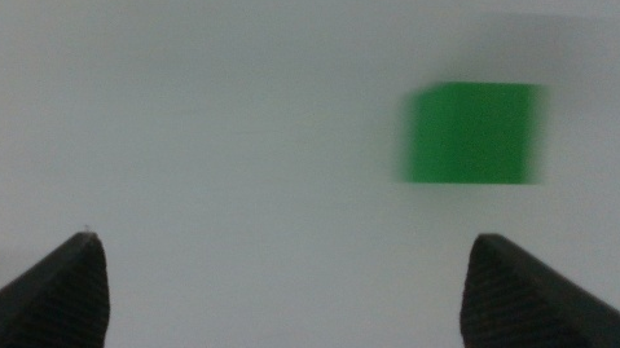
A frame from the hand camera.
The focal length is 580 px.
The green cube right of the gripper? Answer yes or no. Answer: yes
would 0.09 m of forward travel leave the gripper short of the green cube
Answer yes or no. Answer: yes
